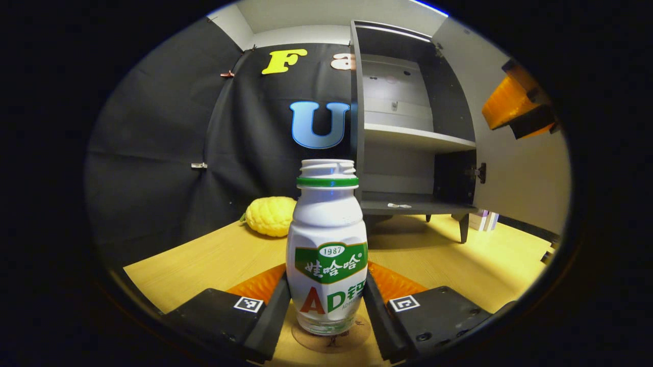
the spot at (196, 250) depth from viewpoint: 27.7 cm.
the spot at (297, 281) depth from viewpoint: 8.6 cm.
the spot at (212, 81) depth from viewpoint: 64.3 cm.
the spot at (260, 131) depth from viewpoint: 79.7 cm.
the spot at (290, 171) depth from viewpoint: 82.3 cm.
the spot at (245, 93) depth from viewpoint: 76.3 cm.
